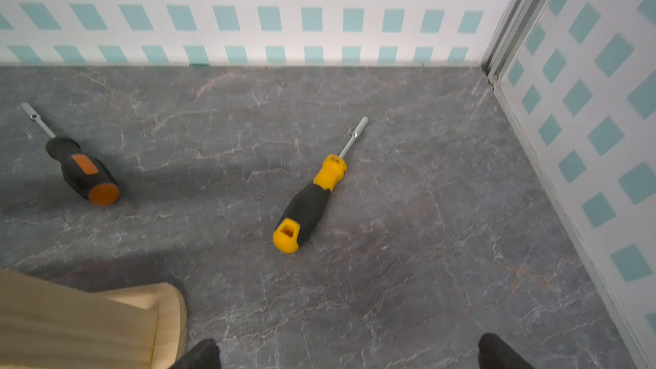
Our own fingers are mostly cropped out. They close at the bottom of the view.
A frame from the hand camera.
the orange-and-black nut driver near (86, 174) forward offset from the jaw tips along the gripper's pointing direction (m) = 0.175
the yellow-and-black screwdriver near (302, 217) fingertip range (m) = 0.164
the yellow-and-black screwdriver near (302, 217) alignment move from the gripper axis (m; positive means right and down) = -0.044, 0.027
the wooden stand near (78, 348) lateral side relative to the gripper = left
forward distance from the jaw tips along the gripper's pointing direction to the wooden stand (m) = 0.033
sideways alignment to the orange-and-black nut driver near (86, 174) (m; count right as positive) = -0.251
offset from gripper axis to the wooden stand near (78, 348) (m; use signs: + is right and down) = -0.145, 0.038
